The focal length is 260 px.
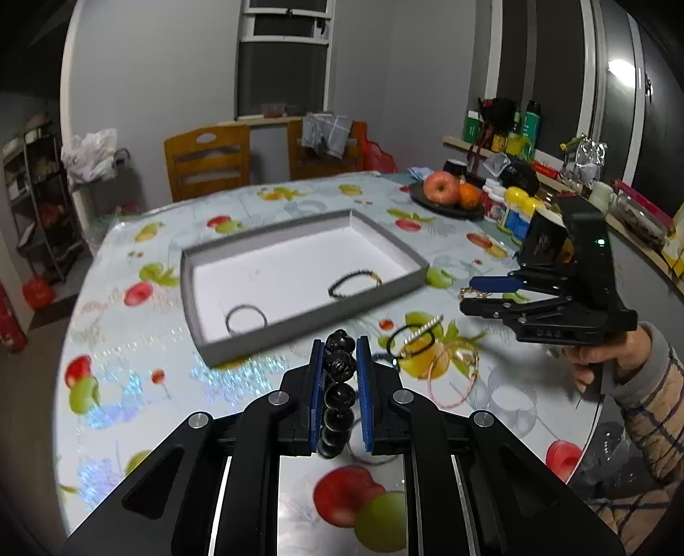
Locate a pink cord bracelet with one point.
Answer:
(453, 377)

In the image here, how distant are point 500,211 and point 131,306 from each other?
0.753 m

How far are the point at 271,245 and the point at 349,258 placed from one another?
0.125 metres

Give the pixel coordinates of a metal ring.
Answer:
(246, 319)

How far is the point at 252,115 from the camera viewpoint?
3.751ft

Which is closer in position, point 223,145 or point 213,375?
point 213,375

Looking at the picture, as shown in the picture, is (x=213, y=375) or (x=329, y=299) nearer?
(x=213, y=375)

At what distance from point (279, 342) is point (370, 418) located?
20.3cm

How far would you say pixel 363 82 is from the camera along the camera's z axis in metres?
1.210

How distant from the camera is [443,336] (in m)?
0.284

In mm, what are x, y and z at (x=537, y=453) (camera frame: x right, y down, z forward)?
(188, 165, 160)

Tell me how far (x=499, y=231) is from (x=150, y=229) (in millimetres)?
792

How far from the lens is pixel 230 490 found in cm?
4.0

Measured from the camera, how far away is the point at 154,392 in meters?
0.194

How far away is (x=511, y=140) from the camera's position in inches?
30.96

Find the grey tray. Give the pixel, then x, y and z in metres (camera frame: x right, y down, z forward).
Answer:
(308, 319), at (-0.034, 0.036, 0.259)

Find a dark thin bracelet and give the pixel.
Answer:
(355, 282)

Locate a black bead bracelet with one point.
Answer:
(340, 385)

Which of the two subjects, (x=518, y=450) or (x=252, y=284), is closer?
(x=518, y=450)

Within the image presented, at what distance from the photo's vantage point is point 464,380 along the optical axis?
23.7 centimetres

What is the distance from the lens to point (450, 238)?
0.480 m

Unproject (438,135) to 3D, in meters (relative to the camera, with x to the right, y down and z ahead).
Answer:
(0.475, -0.729, 1.096)
